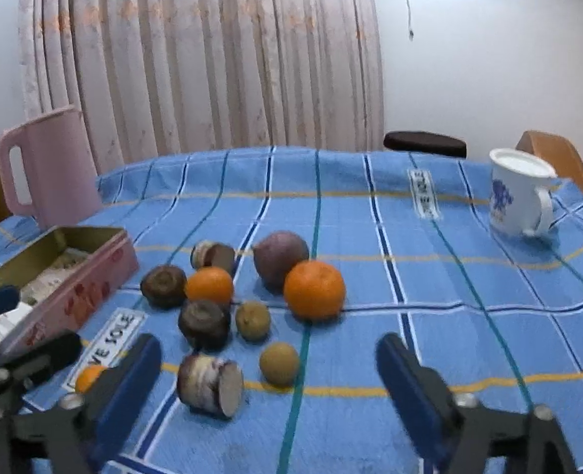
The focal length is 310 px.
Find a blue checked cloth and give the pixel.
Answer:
(377, 414)

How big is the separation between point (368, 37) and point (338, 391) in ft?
8.52

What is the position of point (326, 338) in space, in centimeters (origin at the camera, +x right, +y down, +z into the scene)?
(2.6, 7.2, 21.2)

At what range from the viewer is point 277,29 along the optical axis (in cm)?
141.8

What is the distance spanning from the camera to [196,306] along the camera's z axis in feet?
0.70

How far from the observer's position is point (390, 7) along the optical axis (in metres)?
1.96

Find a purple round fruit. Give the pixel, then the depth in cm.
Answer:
(279, 257), 24.8 cm

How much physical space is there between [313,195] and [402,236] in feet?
0.51

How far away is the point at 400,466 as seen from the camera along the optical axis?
11.9cm

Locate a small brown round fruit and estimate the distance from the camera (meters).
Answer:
(279, 363), 0.174 meters

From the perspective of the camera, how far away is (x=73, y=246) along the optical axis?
34.0 cm

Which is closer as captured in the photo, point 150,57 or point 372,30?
point 150,57

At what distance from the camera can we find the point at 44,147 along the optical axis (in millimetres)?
387

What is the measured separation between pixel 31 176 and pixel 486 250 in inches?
27.47

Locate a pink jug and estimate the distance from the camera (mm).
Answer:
[47, 167], 402 mm

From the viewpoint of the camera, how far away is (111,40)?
0.88 meters

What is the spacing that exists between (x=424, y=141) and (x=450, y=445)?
84.87 inches

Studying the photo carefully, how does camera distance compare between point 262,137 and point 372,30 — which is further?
point 372,30

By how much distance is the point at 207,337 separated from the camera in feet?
0.66

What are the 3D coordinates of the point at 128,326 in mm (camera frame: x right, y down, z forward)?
(-136, 74, 225)

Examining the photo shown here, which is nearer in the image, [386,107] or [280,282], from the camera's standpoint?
[280,282]

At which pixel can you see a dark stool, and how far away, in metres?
[425, 143], 1.867 metres
